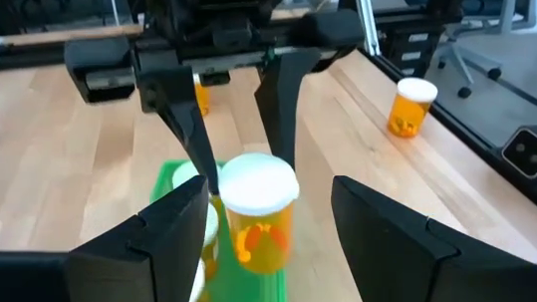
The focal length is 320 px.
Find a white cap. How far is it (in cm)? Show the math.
Location: (259, 186)
Endpoints: (219, 184), (298, 184)
Apparent span = 298 - 219 = 79 px
Actual span ≈ 4.5 cm
Depth = focal length × actual span / apparent span = 320 × 4.5 / 79 = 18.2 cm
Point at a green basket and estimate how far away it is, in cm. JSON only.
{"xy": [245, 291], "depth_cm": 27.0}
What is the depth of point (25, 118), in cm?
48.1
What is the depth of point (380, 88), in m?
0.526
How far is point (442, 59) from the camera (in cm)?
224.8
